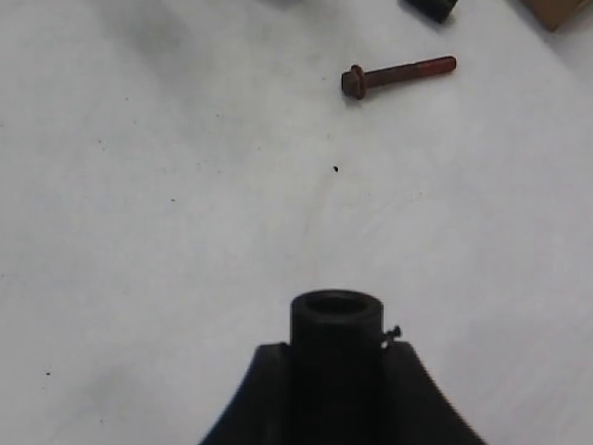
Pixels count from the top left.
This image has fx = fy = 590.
From this vantage point, how far off is the black sleeve at (336, 393)? Answer: It's 10.6 centimetres away.
Estimate how far from the lens the point at (467, 156) is. Answer: Around 36.5 centimetres.
Estimate the distance between the camera and the point at (225, 179). Answer: The depth is 34.6 centimetres.
